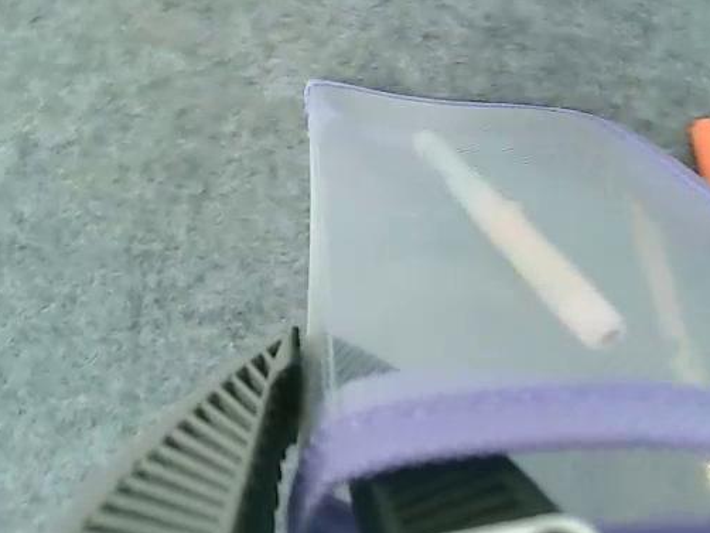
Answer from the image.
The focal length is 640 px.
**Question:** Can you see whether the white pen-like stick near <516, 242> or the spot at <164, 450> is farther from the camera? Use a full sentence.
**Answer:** Between the white pen-like stick near <516, 242> and the spot at <164, 450>, the greater distance from the camera belongs to the white pen-like stick near <516, 242>.

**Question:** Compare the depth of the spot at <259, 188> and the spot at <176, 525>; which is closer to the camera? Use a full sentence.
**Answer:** Weighing the spot at <259, 188> against the spot at <176, 525> for camera distance, the nearer is the spot at <176, 525>.

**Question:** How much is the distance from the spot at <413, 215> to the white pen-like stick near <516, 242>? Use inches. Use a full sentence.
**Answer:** The spot at <413, 215> and the white pen-like stick near <516, 242> sit about 1.7 inches from each other.

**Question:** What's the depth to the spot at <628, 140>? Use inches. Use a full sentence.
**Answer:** Looking through the camera, the spot at <628, 140> is about 10.8 inches away.

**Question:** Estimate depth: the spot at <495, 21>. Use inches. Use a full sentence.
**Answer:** Measured from the camera, the spot at <495, 21> is 11.3 inches away.

